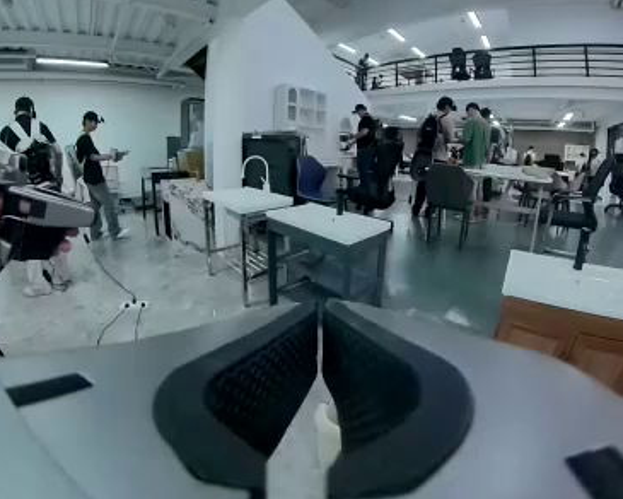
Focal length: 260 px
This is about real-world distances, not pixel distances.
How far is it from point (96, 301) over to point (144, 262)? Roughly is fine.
approx. 79 centimetres
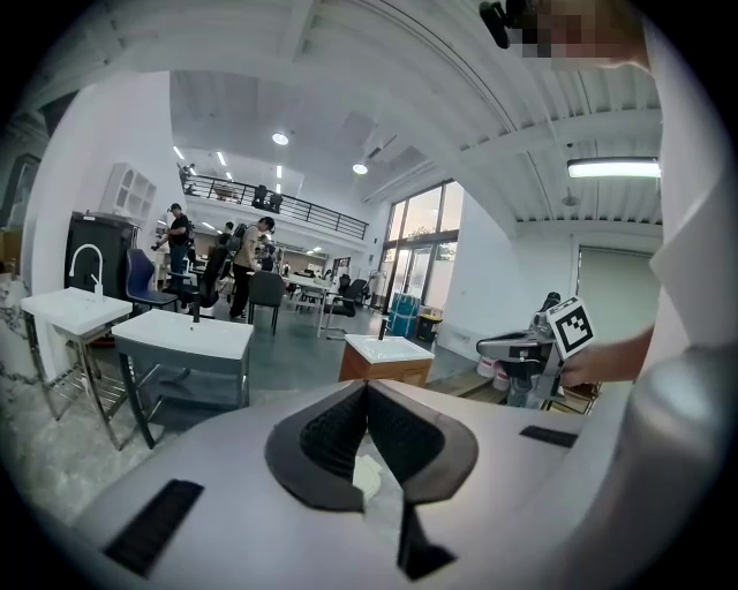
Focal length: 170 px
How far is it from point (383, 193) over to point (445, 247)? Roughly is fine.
approx. 349 centimetres
